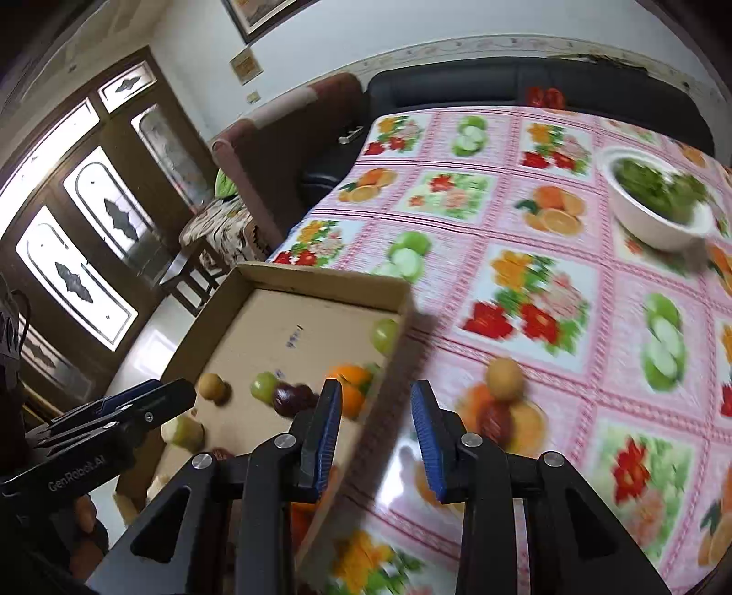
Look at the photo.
Query: Locate the pink fruit-print tablecloth and estimate the distance from the camera (millimetres). Not visible? Then just say "unknown".
Result: (539, 256), 212 mm
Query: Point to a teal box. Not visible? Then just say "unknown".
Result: unknown
Query: Give the pixel coordinates of a tan round fruit. Not visible? Then just say "unknown".
Result: (503, 380)
